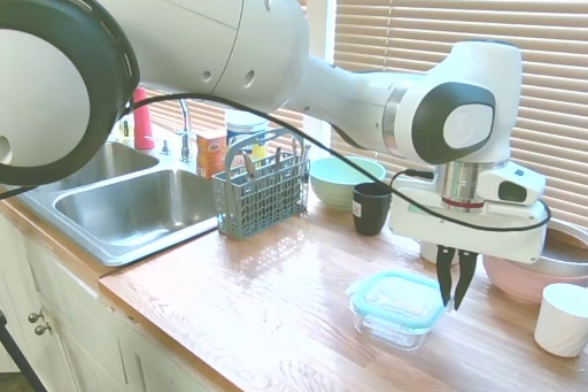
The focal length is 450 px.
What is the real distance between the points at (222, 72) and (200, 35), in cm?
3.2
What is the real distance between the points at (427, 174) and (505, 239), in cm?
12.8
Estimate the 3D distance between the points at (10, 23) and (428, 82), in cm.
37.1
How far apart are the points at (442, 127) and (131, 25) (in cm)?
30.6
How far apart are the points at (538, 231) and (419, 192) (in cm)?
14.8
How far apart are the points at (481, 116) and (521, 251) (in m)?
0.183
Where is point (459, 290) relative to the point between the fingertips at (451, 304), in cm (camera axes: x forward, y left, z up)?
-2.7, -0.1, 2.2
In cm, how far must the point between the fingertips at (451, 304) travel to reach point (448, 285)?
3.6
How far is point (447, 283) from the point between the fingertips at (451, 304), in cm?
3.9
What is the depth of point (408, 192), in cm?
61.3
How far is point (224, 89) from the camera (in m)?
0.348
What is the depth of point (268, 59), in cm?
34.0
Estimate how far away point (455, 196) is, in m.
0.550
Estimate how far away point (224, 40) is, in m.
0.319
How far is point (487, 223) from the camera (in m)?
0.565
